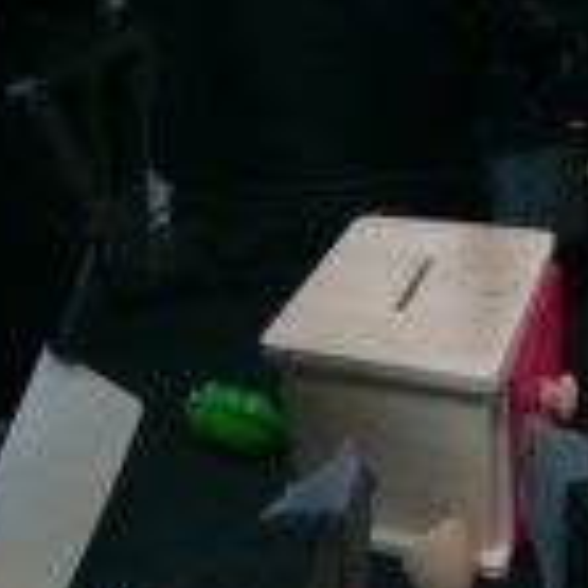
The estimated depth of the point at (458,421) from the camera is 46.6 cm.
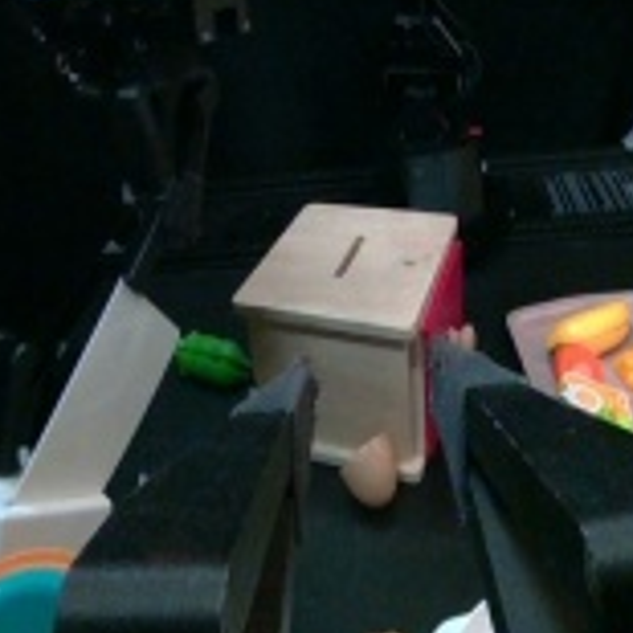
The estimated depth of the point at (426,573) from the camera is 44.4 cm.
